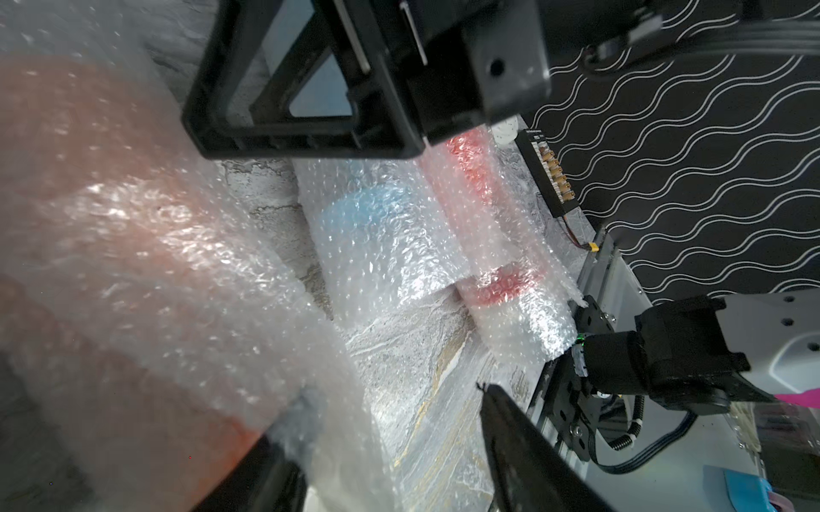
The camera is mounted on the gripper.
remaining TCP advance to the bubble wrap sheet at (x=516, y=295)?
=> 13.3 cm
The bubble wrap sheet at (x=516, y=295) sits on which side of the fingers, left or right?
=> right
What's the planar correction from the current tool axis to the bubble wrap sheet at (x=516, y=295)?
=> 9.3 cm to the right, then 5.5 cm down
